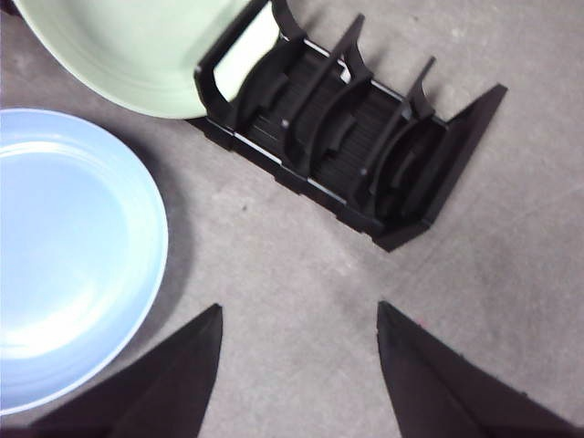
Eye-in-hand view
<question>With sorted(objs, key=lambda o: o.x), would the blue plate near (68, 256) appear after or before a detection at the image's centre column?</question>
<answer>Before.</answer>
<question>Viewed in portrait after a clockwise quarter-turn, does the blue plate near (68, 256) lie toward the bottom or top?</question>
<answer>Top.</answer>
